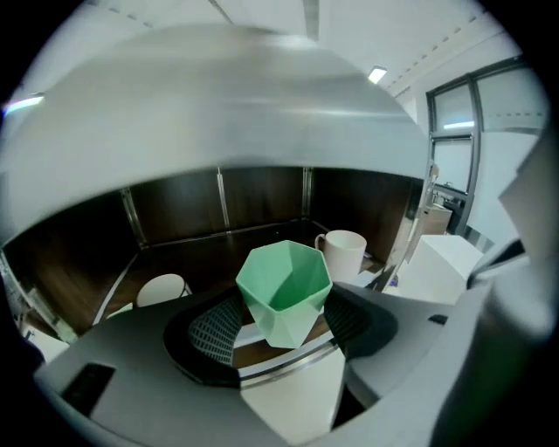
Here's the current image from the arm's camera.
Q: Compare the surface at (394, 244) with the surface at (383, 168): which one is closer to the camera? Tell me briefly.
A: The surface at (383, 168) is in front.
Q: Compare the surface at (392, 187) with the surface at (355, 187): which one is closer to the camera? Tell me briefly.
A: The surface at (392, 187) is in front.
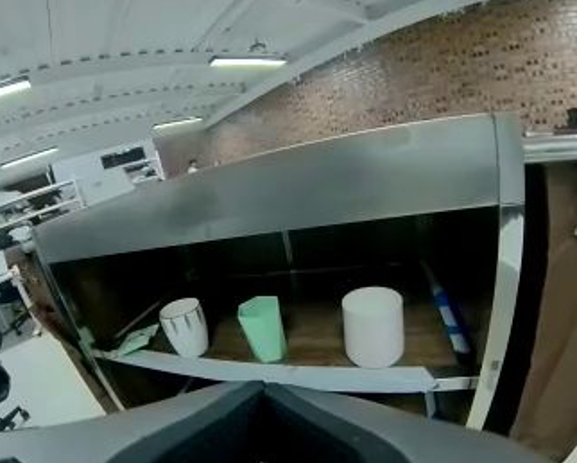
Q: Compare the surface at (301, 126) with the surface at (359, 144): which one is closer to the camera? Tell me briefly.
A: The surface at (359, 144) is in front.
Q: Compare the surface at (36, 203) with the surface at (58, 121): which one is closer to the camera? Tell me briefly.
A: The surface at (58, 121) is in front.
